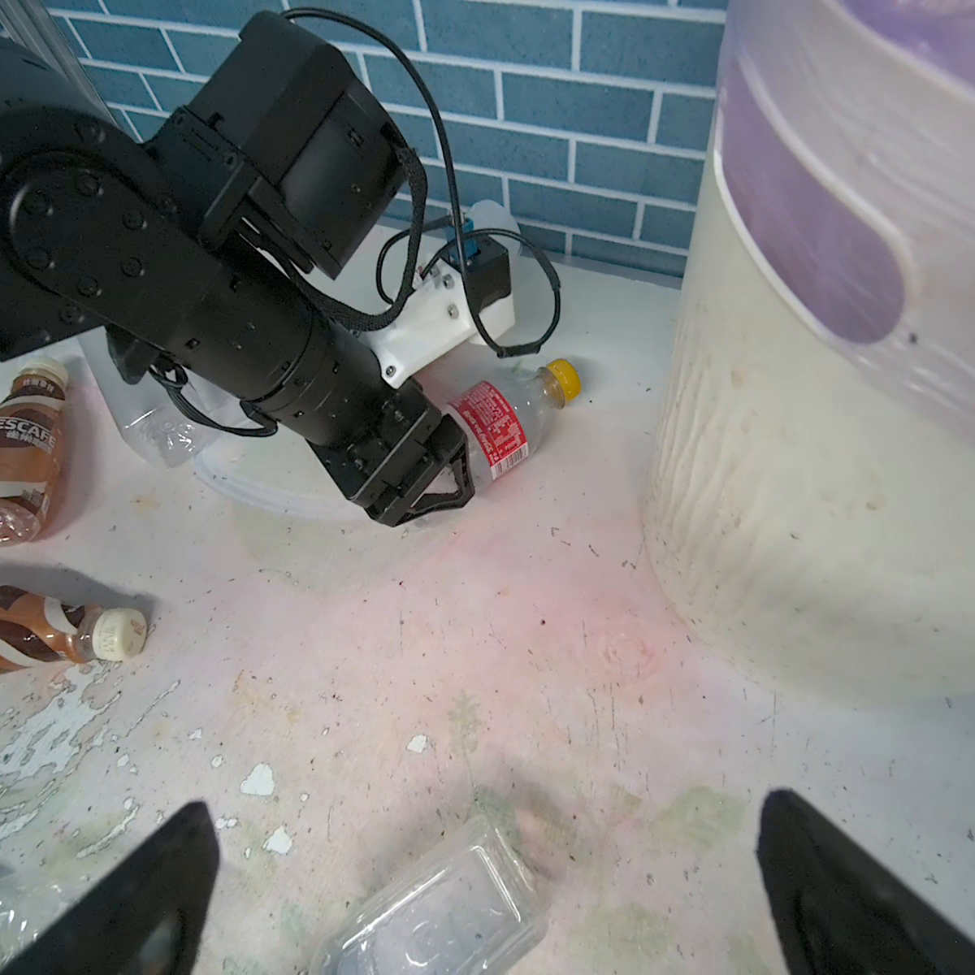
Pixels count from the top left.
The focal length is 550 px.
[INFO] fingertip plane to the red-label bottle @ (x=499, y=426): 31 cm
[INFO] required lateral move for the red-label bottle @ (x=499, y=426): right
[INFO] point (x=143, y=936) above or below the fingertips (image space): below
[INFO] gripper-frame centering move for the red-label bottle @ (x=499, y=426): right by 1 cm, down by 4 cm
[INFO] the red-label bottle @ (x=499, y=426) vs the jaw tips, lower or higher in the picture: higher
